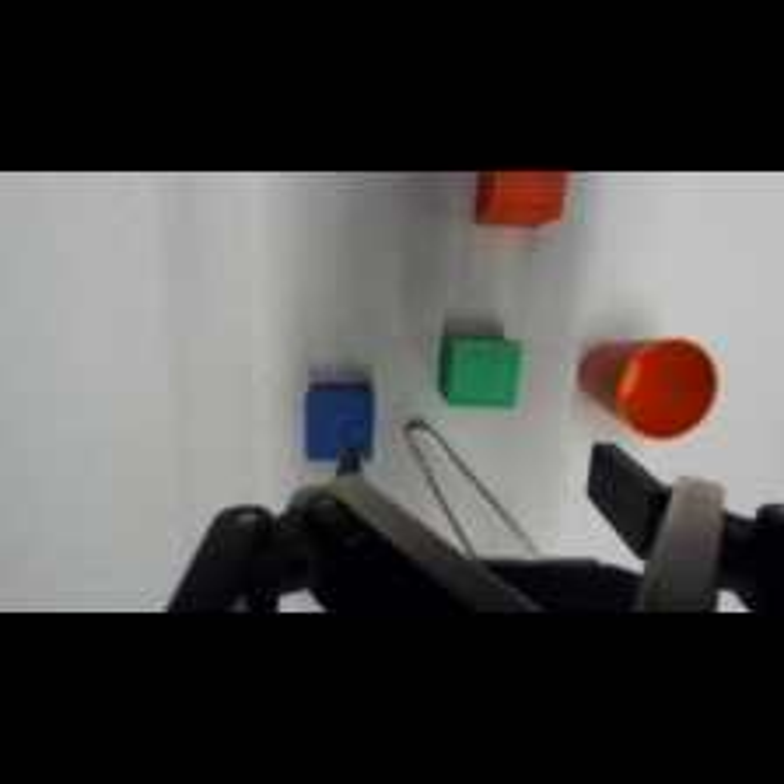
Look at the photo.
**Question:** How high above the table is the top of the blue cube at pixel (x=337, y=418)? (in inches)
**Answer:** 2.0 in

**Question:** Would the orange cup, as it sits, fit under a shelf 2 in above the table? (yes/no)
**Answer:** No

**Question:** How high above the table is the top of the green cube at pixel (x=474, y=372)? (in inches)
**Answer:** 2.0 in

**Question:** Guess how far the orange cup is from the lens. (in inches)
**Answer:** 14.5 in

